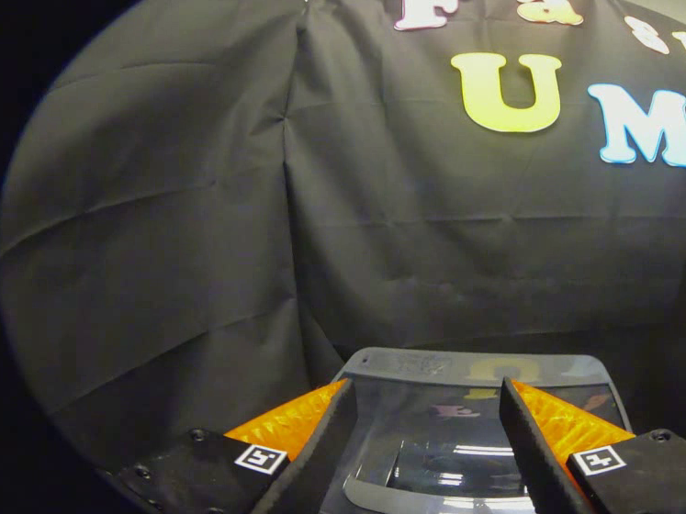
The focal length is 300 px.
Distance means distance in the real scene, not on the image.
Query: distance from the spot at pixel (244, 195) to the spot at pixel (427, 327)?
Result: Measured in 3D, the distance from the spot at pixel (244, 195) to the spot at pixel (427, 327) is 65.4 cm.
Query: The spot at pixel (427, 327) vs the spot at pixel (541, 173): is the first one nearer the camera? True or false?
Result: False
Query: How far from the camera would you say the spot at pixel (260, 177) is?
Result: By my estimate, the spot at pixel (260, 177) is 73.3 cm from the camera.
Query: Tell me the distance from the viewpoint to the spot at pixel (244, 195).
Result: The depth of the spot at pixel (244, 195) is 70.7 cm.
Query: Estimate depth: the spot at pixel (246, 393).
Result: In this image, the depth of the spot at pixel (246, 393) is roughly 68.4 cm.
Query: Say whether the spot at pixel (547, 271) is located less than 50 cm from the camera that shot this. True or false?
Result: False
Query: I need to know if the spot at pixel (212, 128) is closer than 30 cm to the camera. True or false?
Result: False
